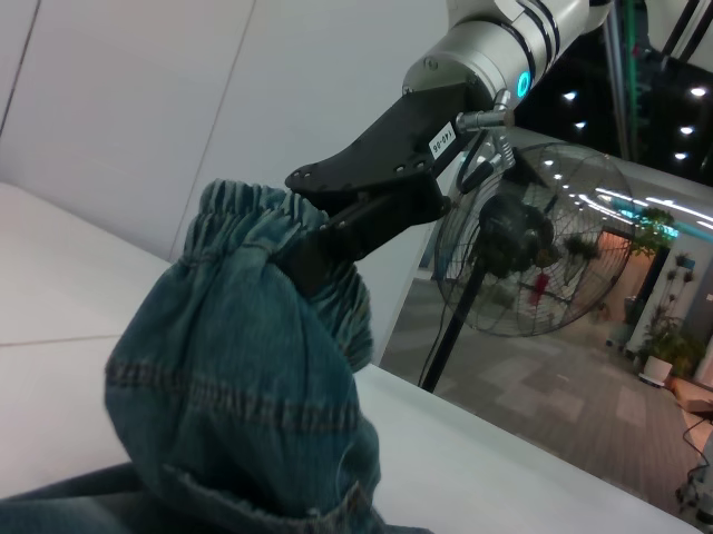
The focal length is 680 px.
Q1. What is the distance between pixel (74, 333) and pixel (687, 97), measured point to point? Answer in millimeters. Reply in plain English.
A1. From pixel (74, 333) to pixel (687, 97) it is 5303 millimeters.

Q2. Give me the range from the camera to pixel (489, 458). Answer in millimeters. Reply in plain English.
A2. The estimated depth of pixel (489, 458) from the camera is 721 millimeters.

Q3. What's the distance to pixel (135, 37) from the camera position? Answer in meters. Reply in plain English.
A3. Pixel (135, 37) is at a depth of 1.073 meters.

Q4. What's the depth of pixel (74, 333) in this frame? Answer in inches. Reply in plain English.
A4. In this image, the depth of pixel (74, 333) is roughly 24.9 inches.

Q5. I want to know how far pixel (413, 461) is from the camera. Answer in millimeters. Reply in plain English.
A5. Seen from the camera, pixel (413, 461) lies at a depth of 636 millimeters.

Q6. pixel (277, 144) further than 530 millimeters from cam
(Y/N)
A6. Y

